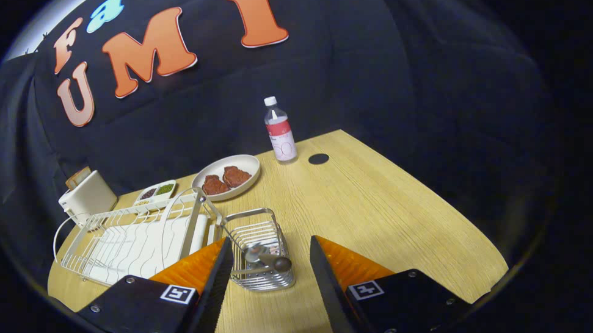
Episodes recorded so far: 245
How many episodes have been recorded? 245 episodes have been recorded so far.
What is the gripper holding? Nothing, it looks empty.
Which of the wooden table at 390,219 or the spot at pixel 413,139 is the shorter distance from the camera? The wooden table at 390,219.
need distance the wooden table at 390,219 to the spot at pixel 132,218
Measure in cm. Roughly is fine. 58 cm.
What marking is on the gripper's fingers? Each finger has a small black-and-white square marker.
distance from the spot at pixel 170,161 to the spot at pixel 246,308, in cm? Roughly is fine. 64 cm.
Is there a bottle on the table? Yes, a bottle is standing on the table.
